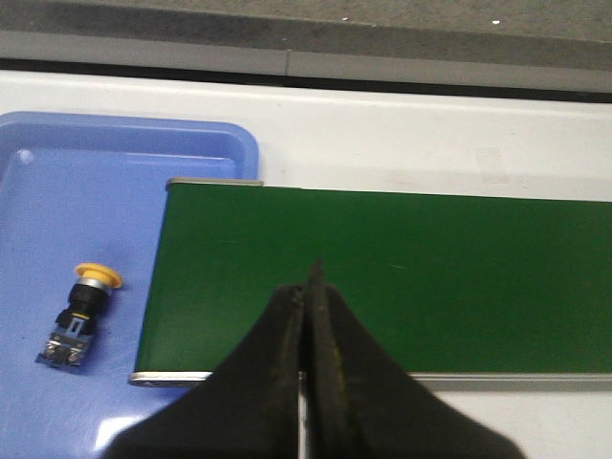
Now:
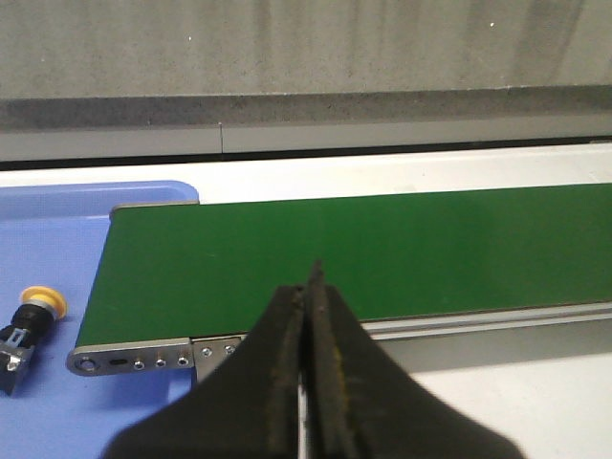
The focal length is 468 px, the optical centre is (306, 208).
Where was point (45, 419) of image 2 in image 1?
[107, 402]
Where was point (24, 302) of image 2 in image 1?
[79, 280]
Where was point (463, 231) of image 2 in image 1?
[554, 263]
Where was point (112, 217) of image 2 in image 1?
[169, 189]
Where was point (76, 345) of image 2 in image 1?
[137, 368]
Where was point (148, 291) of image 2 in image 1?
[209, 304]
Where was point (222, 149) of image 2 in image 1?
[286, 73]
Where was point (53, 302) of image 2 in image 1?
[107, 279]
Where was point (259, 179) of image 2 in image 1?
[325, 119]
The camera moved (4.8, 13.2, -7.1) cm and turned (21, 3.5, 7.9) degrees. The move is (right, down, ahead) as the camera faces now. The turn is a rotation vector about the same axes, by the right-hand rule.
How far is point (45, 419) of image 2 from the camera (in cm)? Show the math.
Same point in image 1: (107, 402)
Lens distortion: small
Corrected for the turn = (107, 402) rotated by (-21, -3.5, -7.9) degrees = (60, 705)
Parallax in y = 705 - 419 = 286 px
Pixels from centre = 705 - 208 = 497 px
Depth = (focal length * move down - pixels from centre * move ahead) / parallax = (468 * 13.2 - 497 * (-7.1)) / 286 = (6177.6 - (-3528.7)) / 286 = 9706.3 / 286 = 33.9 cm
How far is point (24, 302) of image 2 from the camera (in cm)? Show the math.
Same point in image 1: (79, 280)
Lens distortion: small
Corrected for the turn = (79, 280) rotated by (-21, -3.5, -7.9) degrees = (31, 523)
Parallax in y = 523 - 302 = 221 px
Pixels from centre = 523 - 208 = 315 px
Depth = (focal length * move down - pixels from centre * move ahead) / parallax = (468 * 13.2 - 315 * (-7.1)) / 221 = (6177.6 - (-2236.5)) / 221 = 8414.1 / 221 = 38.1 cm
